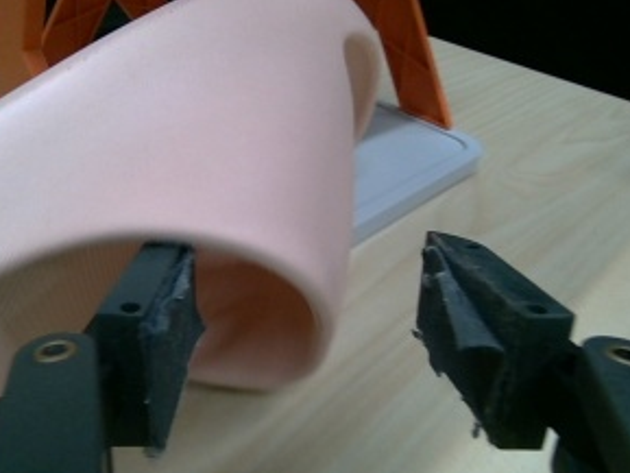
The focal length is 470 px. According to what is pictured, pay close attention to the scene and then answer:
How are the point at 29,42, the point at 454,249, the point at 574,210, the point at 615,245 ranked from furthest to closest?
the point at 574,210 → the point at 615,245 → the point at 29,42 → the point at 454,249

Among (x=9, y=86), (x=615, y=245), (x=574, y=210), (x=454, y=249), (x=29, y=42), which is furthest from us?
(x=574, y=210)

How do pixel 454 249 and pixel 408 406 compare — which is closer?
pixel 454 249

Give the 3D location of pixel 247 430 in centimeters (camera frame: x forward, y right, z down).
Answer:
(15.3, -2.2, 6.4)

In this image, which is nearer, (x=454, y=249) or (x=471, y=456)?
(x=454, y=249)

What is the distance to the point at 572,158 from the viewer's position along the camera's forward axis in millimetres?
349

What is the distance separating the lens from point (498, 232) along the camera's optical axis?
0.865 ft

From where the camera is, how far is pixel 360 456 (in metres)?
0.152

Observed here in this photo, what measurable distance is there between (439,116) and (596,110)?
0.192m

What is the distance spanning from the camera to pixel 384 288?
0.709 ft

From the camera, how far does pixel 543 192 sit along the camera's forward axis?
0.999 ft

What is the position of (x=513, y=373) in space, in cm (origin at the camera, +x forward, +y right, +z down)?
(7.5, 3.0, 2.1)

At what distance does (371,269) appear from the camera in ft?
0.740

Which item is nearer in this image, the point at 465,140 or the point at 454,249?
the point at 454,249

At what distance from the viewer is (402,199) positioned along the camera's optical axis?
0.844 ft

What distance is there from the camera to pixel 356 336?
0.192m

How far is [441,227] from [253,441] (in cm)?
15.7

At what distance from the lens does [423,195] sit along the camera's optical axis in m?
0.272

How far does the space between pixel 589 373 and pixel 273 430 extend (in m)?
0.111

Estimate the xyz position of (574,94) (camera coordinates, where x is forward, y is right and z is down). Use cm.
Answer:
(45.5, 23.4, -12.9)

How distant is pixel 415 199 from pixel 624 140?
0.222m

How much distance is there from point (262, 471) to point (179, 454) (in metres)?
0.026

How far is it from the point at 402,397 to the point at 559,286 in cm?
11.0
